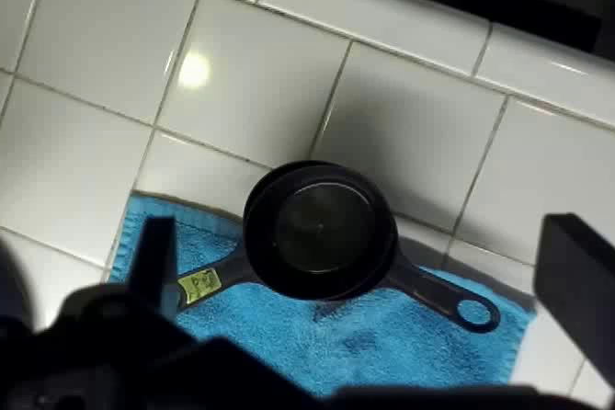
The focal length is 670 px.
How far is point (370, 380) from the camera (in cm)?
47.2
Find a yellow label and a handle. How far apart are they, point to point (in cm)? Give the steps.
Yellow label: at (201, 284), depth ≈ 44.2 cm
Handle: at (438, 293), depth ≈ 43.2 cm
Difference across the image ≈ 15.2 cm
Depth difference = 44.2 - 43.2 = 1.0 cm
Total distance = √(difference across the image² + depth difference²) = √(15.2² + 1.0²) = 15.2 cm
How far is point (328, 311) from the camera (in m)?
0.469
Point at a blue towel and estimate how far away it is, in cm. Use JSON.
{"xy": [372, 339], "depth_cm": 46.9}
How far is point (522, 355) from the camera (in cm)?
45.8
